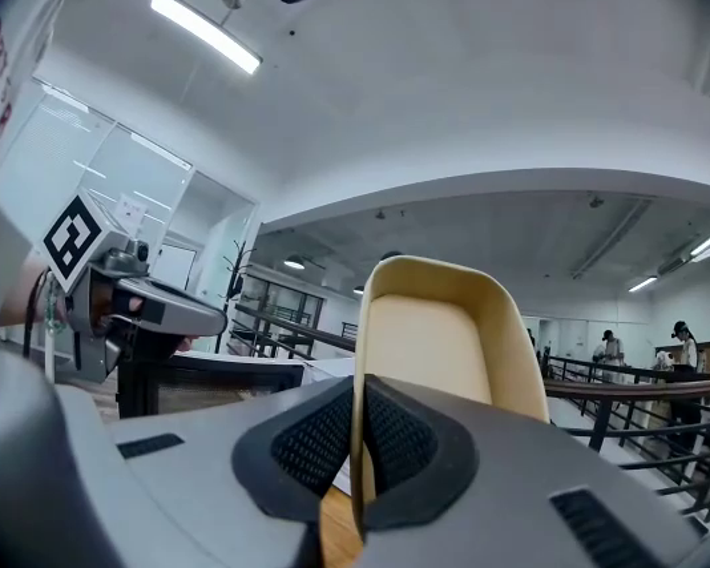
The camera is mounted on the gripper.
the surface at [298, 166] distance to camera - 7.9 ft
distance between the surface at [267, 141] and the surface at [261, 213] - 3.4 ft
depth reading for the surface at [440, 176] - 3.8 ft
the surface at [267, 141] range from camera - 7.6 ft
the surface at [249, 164] depth from viewpoint - 7.4 ft
